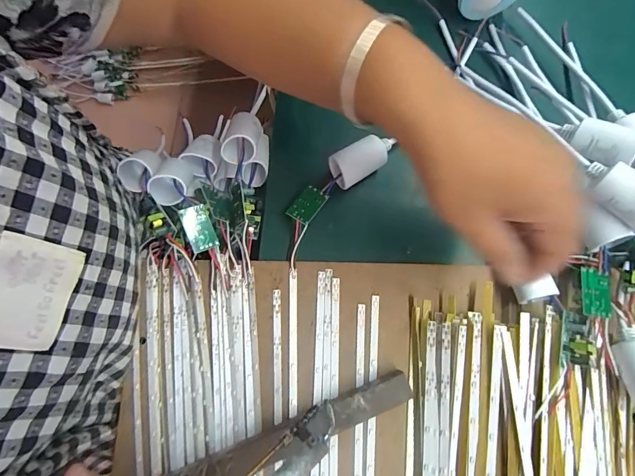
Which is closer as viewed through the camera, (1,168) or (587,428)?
(1,168)

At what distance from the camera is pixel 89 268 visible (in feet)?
0.70

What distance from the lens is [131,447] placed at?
0.895 ft

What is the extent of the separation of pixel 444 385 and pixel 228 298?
6.93 inches

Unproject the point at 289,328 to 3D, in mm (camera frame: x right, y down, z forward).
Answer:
(-23, 72, 290)

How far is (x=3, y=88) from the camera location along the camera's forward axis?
176mm

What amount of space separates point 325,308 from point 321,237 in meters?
0.06

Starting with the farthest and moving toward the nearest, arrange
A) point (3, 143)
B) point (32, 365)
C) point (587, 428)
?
1. point (587, 428)
2. point (32, 365)
3. point (3, 143)

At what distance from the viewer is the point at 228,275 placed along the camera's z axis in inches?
11.63

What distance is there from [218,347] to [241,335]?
0.02 metres

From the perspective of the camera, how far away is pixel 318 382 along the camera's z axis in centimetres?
28.2

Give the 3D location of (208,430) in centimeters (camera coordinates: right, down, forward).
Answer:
(-8.2, 14.5, 27.0)

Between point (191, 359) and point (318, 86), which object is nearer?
point (318, 86)

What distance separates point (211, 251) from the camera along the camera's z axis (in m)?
0.28

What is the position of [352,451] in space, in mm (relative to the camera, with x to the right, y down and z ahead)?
(26, 162, 274)

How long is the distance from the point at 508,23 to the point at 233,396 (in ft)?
1.36

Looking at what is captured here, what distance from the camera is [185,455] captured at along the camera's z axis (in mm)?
263

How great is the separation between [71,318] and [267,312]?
0.437ft

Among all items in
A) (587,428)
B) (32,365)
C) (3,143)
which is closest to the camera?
(3,143)

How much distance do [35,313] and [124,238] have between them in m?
0.07

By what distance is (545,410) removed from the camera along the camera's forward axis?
0.820ft

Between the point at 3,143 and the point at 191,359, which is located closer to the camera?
the point at 3,143

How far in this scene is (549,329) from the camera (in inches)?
10.30
